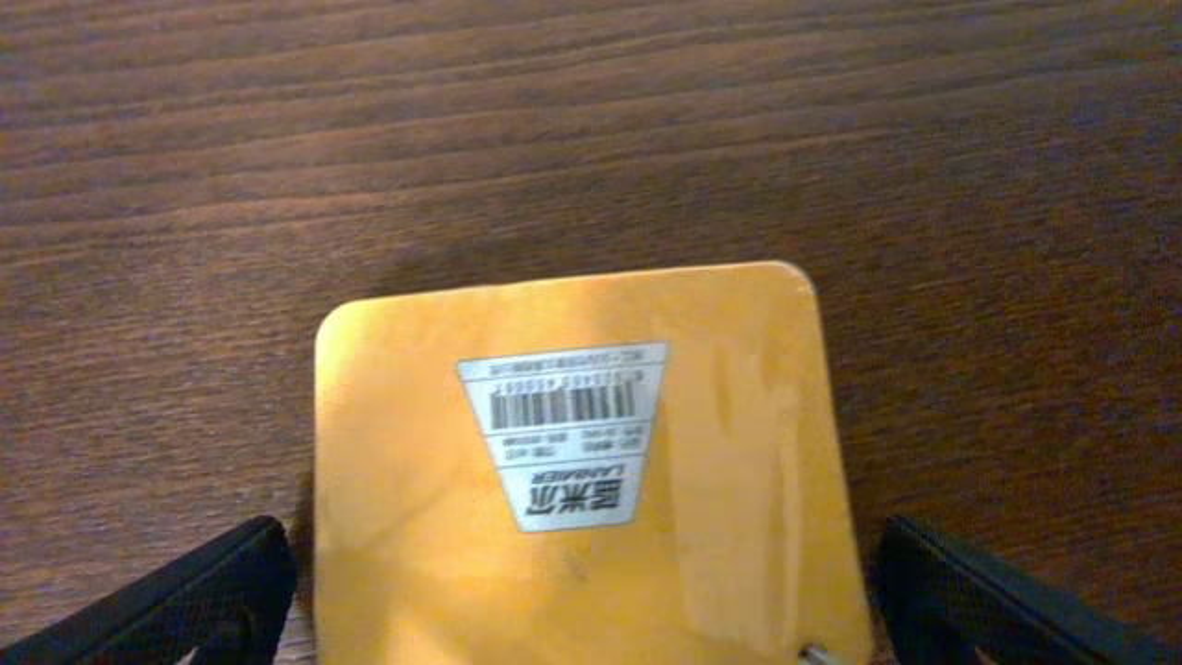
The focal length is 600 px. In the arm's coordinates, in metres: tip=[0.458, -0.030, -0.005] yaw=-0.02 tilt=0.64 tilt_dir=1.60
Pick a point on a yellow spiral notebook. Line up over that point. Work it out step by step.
Yellow spiral notebook: at (584, 508)
Going straight down, the gripper lands at: (586, 545)
Error right in the picture ≈ 0.001 m
Error up in the picture ≈ 0.007 m
Picture right, in the arm's axes = (cos(yaw), sin(yaw)) = (cos(-0.02), sin(-0.02)) = (1.000, -0.020)
Picture up, in the arm's axes = (-sin(yaw), cos(yaw)) = (0.020, 1.000)
Move = error right × picture right + error up × picture up = 0.001 × (1.000, -0.020) + 0.007 × (0.020, 1.000) = (0.001, 0.007) m
Target = tip + move = (0.458, -0.030) + (0.001, 0.007) = (0.459, -0.023) m
Length of the move = √(0.001² + 0.007²) = 0.007 m
Lined up before the move (within 0.02 m)? 0.007 < 0.02, so yes
